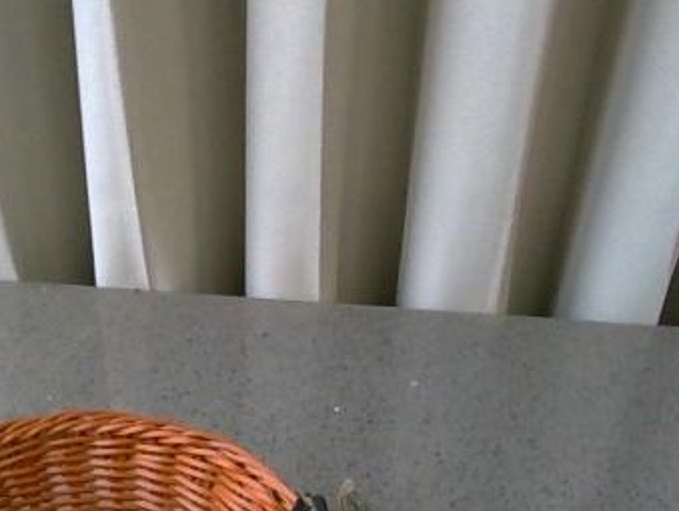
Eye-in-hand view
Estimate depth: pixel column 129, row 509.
approx. 39.6 cm
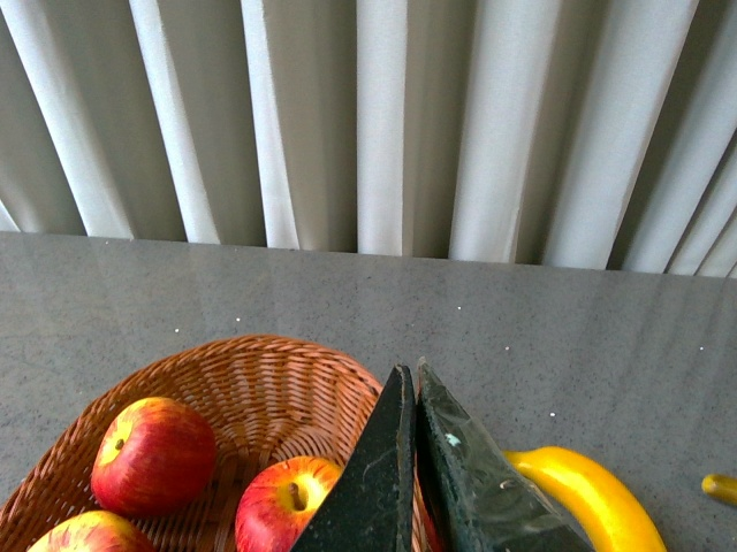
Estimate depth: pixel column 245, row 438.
approx. 37.0 cm
